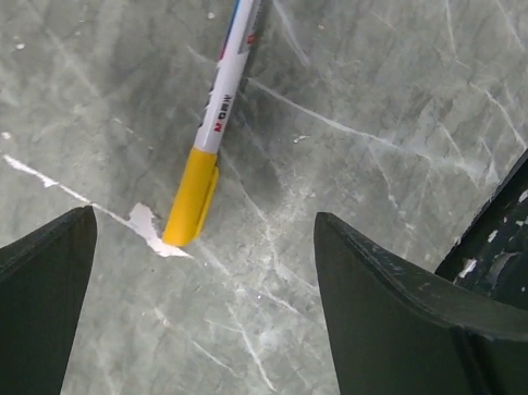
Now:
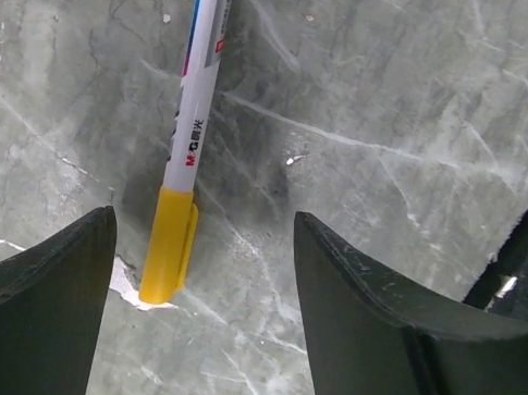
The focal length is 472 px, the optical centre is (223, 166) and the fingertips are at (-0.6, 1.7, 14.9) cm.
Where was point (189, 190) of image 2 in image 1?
[214, 153]
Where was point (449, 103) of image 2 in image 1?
[426, 106]
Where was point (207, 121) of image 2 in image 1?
[234, 97]
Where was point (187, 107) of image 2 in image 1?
[221, 83]
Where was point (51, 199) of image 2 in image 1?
[101, 152]
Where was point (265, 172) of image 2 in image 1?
[275, 147]
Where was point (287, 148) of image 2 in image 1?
[295, 129]
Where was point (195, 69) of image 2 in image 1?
[230, 53]
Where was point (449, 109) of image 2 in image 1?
[426, 110]
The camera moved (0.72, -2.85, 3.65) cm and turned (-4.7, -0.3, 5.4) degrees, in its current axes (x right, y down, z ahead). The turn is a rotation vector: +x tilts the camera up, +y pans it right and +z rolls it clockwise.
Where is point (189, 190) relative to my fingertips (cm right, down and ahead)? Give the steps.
In image 1: (214, 153)
Lens distortion: small
With the camera's turn undone = (214, 153) rotated by (4.7, 0.3, -5.4) degrees = (213, 115)
Shift in y = 115 − 190 = -75 px
Pixels from centre = 115 − 166 = -51 px
Depth = (focal length × move down − pixels from centre × move ahead) ÷ shift = (472 × (-2.85) − (-51) × 3.65) ÷ (-75) = (-1345.2 − (-186.15)) ÷ (-75) = -1159.05 ÷ (-75) = 15.5 cm
Right of the camera = (x − centre x) × depth ÷ focal length = (189 − 223) × 15.5 ÷ 472 = -1.1 cm
Down from the camera = (y − centre y) × depth ÷ focal length = (190 − 166) × 15.5 ÷ 472 = 0.8 cm
Offset = (right, down, depth) − fingertips = (-1.1, 0.8, 15.5) − (-0.6, 1.7, 14.9) = (-0.5, -0.9, 0.6) cm
Would the fingertips close on that exact spot? maybe
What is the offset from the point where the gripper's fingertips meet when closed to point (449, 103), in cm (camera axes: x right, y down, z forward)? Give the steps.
In image 1: (426, 106)
Lens distortion: small
With the camera's turn undone = (426, 106) rotated by (4.7, 0.3, -5.4) degrees = (424, 47)
Shift in y = 47 − 103 = -56 px
Pixels from centre = 47 − 166 = -119 px
Depth = (focal length × move down − pixels from centre × move ahead) ÷ shift = (472 × (-2.85) − (-119) × 3.65) ÷ (-56) = (-1345.2 − (-434.35)) ÷ (-56) = -910.85 ÷ (-56) = 16.3 cm
Right of the camera = (x − centre x) × depth ÷ focal length = (449 − 223) × 16.3 ÷ 472 = 7.8 cm
Down from the camera = (y − centre y) × depth ÷ focal length = (103 − 166) × 16.3 ÷ 472 = -2.2 cm
Offset = (right, down, depth) − fingertips = (7.8, -2.2, 16.3) − (-0.6, 1.7, 14.9) = (8.4, -3.9, 1.4) cm
Would the fingertips close on that exact spot? no
